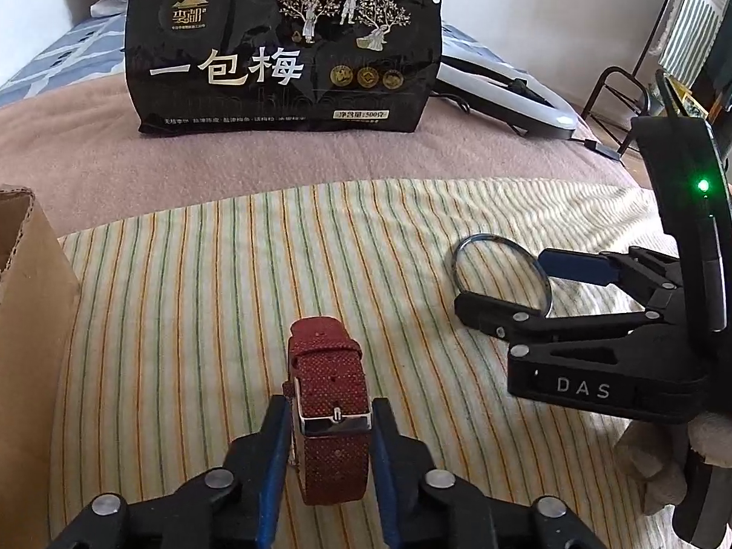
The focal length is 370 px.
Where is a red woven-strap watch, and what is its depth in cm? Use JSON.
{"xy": [325, 386], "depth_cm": 10.0}
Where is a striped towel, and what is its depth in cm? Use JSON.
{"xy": [194, 296], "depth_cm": 17.1}
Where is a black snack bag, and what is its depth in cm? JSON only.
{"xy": [238, 36], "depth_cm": 20.3}
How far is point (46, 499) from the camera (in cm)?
10.6
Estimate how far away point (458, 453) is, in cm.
14.5
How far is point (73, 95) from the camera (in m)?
0.282
